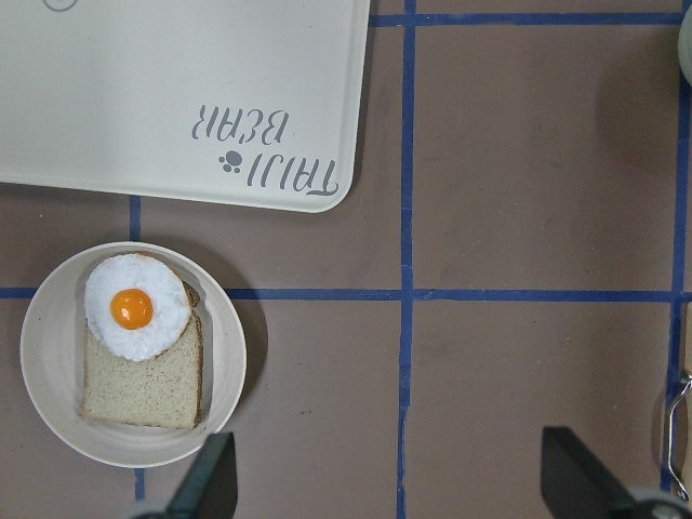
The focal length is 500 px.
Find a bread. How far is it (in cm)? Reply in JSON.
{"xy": [155, 391], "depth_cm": 44.7}
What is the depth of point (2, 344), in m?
0.470
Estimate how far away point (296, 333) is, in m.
0.456
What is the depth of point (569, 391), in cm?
44.9
